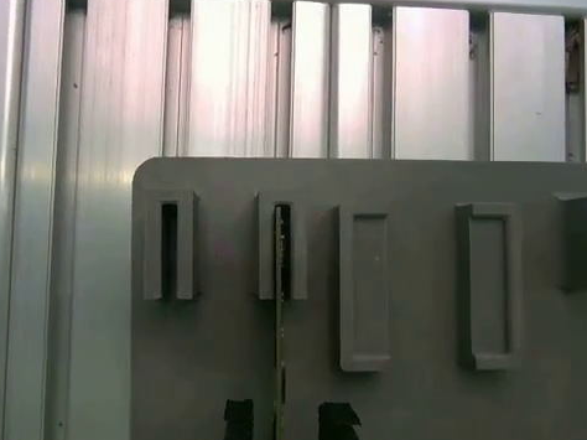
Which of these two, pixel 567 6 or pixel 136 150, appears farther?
pixel 567 6

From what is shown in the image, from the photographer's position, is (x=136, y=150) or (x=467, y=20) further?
(x=467, y=20)

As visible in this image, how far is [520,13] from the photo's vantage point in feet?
0.681

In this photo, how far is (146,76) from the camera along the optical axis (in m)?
0.185

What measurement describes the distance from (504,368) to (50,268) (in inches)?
6.61

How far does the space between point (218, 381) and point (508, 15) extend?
183mm

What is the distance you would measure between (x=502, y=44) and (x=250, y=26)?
0.101 metres

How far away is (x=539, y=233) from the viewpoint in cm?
19.2

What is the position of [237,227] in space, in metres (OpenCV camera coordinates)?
(-0.021, 0.003, 0.177)

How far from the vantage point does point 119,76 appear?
0.603ft

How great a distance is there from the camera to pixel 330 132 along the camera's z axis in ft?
0.635

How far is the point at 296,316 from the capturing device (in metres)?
0.178

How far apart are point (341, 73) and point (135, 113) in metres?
0.081

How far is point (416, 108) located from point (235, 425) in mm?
135

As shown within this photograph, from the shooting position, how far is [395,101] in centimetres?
19.7

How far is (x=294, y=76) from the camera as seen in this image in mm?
193

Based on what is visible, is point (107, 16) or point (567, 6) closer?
point (107, 16)

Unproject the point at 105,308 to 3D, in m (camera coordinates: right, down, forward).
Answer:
(-0.070, 0.033, 0.177)

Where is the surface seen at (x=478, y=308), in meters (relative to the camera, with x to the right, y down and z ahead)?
(0.065, 0.031, 0.179)

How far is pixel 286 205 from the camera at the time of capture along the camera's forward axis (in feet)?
0.552

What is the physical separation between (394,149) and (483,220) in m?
0.042
